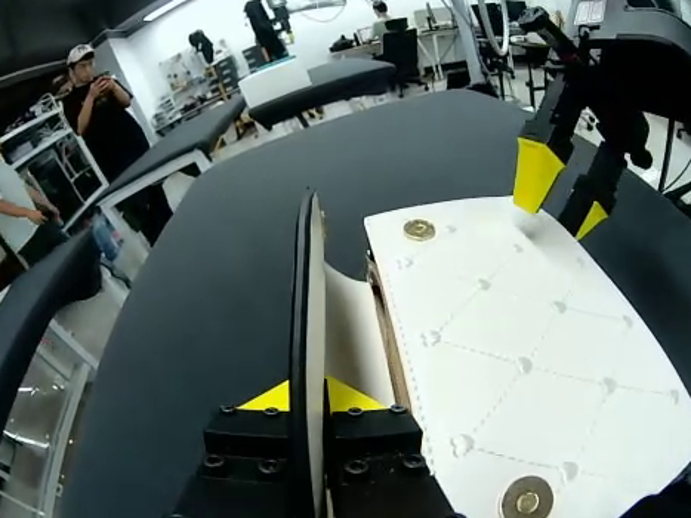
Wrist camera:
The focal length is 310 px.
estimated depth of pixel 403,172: 39.5 centimetres
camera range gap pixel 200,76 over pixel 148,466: 417.7 centimetres
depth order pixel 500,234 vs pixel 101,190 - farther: pixel 101,190
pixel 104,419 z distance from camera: 20.8 centimetres
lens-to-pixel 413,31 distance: 320.9 centimetres
